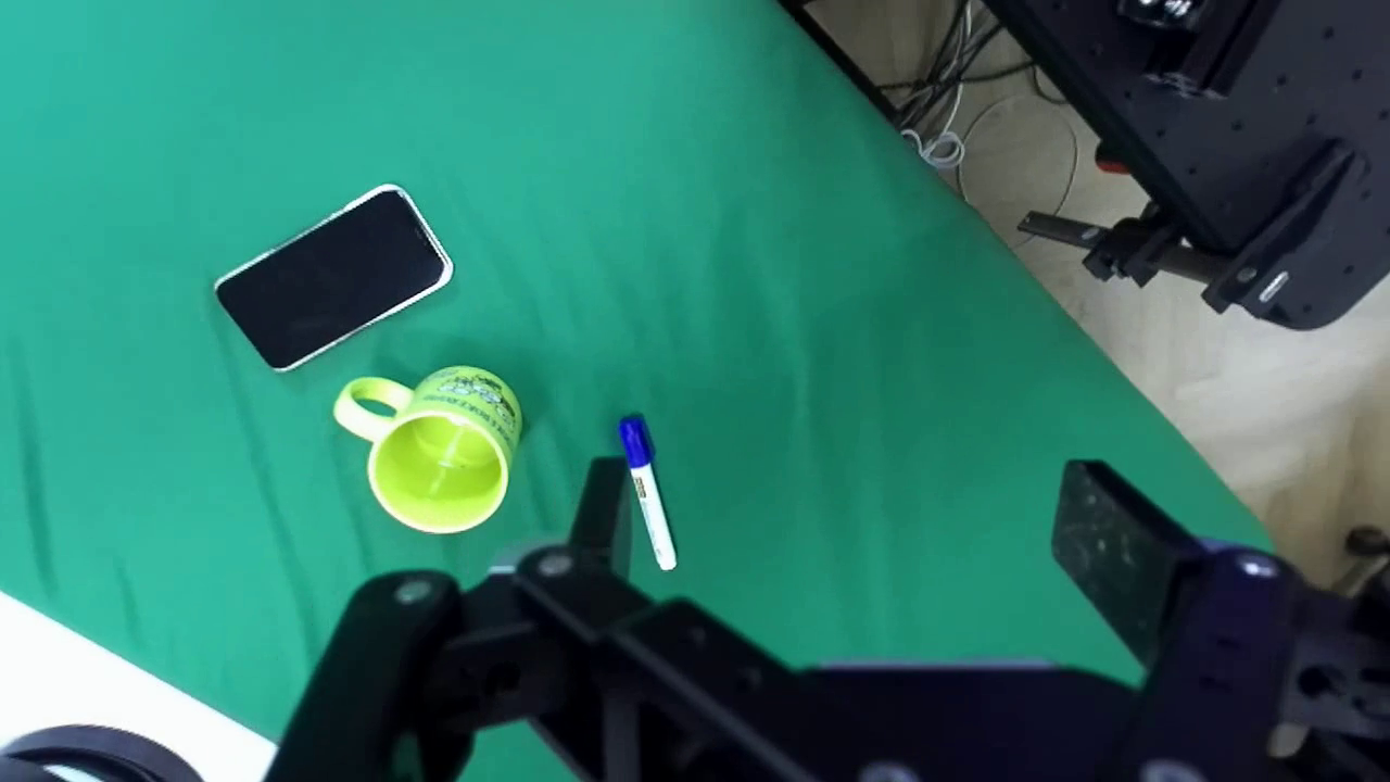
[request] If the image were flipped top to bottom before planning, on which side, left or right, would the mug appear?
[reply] Left
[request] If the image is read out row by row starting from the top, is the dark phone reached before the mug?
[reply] Yes
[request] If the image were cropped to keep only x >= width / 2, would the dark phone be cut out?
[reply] Yes
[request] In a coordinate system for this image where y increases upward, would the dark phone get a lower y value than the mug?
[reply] No
